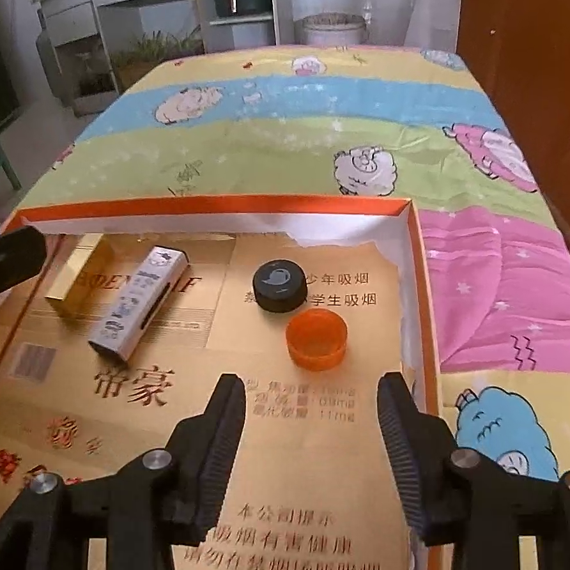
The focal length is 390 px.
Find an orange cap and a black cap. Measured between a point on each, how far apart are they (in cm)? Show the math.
Orange cap: at (316, 340), depth ≈ 18.8 cm
Black cap: at (278, 283), depth ≈ 21.0 cm
Gap in the image plane ≈ 3.4 cm
Depth gap = 21.0 - 18.8 = 2.2 cm
Straight-line distance = sqrt(gap in the image plane^2 + depth gap^2) = sqrt(3.4^2 + 2.2^2) = 4.0 cm
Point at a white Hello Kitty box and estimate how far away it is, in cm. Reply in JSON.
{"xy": [140, 301], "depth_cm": 20.5}
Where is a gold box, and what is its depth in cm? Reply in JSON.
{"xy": [79, 276], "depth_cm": 21.7}
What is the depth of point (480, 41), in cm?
71.0
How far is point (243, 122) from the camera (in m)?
0.36
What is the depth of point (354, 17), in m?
1.52
